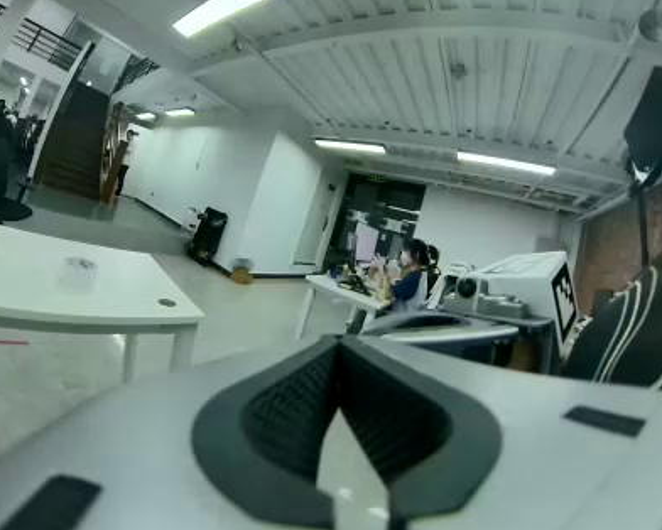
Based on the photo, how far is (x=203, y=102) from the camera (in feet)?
11.58

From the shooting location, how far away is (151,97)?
141.76 inches

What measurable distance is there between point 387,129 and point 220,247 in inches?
111.03

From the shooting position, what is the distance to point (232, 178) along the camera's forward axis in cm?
339.9

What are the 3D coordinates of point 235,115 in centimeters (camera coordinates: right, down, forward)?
(-155.1, -230.6, 344.3)

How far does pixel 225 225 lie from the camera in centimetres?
342.3

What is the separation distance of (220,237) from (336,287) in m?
2.43

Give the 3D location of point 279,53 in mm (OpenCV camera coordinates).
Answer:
(-485, -1845, 1742)

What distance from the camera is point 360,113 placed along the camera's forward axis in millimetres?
2767

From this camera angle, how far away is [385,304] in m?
1.58

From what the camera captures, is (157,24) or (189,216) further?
(189,216)

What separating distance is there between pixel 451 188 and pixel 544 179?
59.56 inches

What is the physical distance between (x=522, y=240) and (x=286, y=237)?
3772mm

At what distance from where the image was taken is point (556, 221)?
3199mm

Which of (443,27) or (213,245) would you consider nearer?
(443,27)

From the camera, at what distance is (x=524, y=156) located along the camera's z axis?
225.6cm

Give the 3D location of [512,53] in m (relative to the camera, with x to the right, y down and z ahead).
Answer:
(1.301, -1.436, 1.152)

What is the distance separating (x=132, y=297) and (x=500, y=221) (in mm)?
4466

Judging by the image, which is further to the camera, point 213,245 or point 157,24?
point 213,245

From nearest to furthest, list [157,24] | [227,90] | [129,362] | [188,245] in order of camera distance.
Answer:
[129,362] < [157,24] < [227,90] < [188,245]

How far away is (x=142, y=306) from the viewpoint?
1.997ft

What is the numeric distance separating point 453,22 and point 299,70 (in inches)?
65.96

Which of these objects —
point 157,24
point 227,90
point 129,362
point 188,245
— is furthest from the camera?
point 188,245
